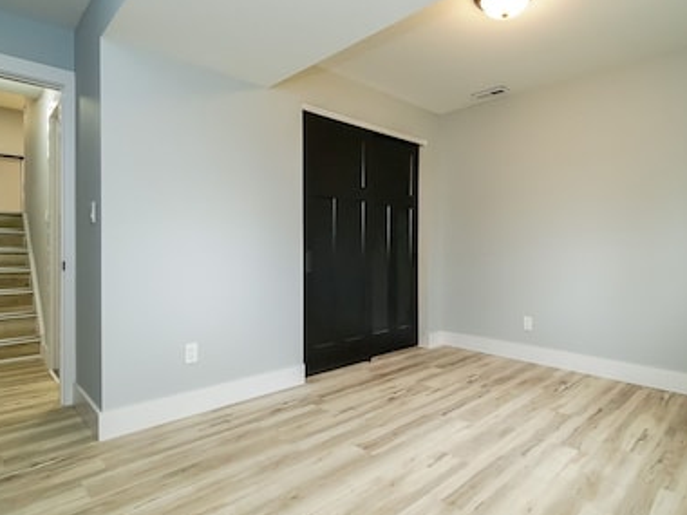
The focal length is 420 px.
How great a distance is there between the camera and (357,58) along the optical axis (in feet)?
10.4

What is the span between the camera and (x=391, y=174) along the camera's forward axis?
4011 millimetres

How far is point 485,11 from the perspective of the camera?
2.34 m

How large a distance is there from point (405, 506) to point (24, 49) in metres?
3.31

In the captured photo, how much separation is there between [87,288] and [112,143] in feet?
2.94

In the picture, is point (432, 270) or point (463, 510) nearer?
point (463, 510)

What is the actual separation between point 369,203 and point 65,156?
229 centimetres

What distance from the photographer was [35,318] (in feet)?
14.6

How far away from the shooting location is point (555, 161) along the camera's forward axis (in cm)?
350

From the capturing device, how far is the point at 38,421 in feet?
8.70

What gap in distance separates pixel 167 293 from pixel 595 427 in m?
2.67

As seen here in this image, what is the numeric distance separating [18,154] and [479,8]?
8646 mm

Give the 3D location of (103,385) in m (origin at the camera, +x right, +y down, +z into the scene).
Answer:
(-1.30, 0.70, 2.40)

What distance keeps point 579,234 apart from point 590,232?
0.28 feet

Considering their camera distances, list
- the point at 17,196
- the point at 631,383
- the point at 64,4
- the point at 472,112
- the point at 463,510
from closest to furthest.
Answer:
the point at 463,510 → the point at 64,4 → the point at 631,383 → the point at 472,112 → the point at 17,196

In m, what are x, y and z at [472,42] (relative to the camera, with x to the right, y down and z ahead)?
(0.91, -1.50, 2.82)

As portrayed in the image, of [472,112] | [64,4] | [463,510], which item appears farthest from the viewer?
[472,112]

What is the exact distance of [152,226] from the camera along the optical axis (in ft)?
8.38

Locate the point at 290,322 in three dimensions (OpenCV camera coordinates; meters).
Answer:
(-0.39, 0.49, 3.22)

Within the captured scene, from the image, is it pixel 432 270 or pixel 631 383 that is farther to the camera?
pixel 432 270

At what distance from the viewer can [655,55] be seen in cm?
291

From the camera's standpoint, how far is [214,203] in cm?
279

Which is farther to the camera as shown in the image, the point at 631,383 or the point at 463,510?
the point at 631,383
